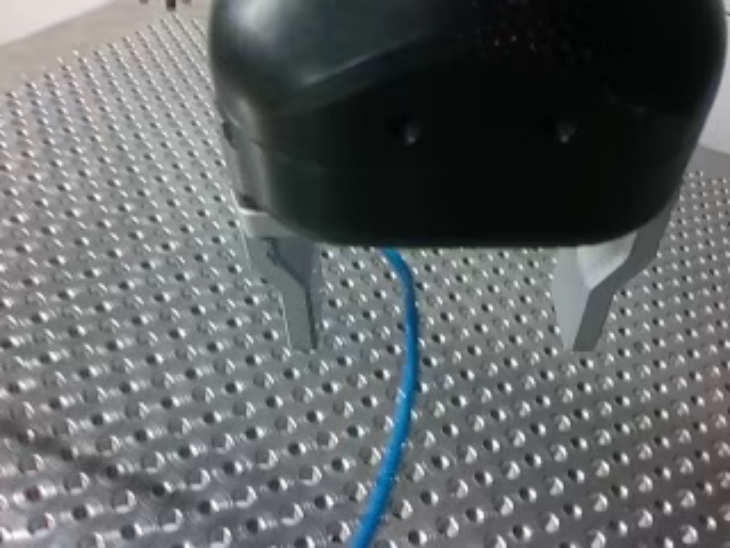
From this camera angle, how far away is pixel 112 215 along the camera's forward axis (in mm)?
410

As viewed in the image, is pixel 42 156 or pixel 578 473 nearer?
pixel 578 473

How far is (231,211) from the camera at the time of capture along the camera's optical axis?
1.432 ft

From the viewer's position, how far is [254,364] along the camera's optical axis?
13.36 inches

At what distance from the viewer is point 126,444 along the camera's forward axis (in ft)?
0.94

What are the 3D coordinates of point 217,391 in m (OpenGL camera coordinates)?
(-0.067, -0.054, -0.317)

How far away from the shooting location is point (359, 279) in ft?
1.32

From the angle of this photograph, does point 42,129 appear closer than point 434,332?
No

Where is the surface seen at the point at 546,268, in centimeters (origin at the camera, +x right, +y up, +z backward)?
(11.7, 0.4, -44.4)

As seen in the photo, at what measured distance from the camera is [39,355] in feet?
1.04

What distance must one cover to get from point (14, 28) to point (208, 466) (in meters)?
0.49

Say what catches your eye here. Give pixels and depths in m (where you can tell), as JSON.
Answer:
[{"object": "thin blue cable", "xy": [409, 366]}, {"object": "silver perforated metal table", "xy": [69, 284], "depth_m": 0.358}]

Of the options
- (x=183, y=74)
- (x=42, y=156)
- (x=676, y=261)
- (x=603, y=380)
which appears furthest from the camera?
(x=183, y=74)

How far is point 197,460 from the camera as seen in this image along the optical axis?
28.6 cm

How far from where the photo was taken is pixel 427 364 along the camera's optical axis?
1.180 feet

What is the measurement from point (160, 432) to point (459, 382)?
0.14 meters

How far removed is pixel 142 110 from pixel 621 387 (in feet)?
1.25

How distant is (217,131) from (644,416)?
0.35 m
